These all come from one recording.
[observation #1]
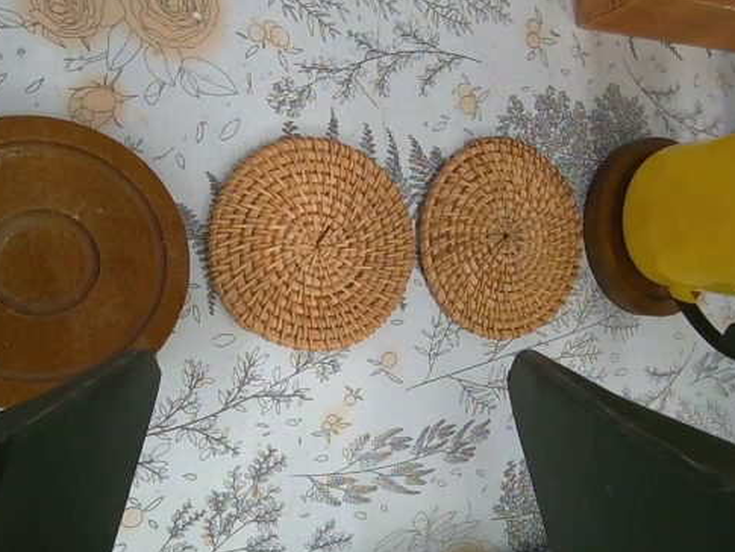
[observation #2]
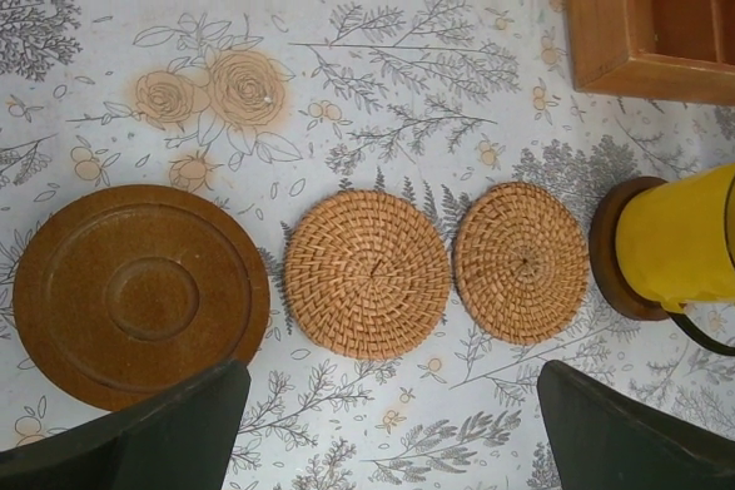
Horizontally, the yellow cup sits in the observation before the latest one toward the right.
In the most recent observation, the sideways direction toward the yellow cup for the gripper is right.
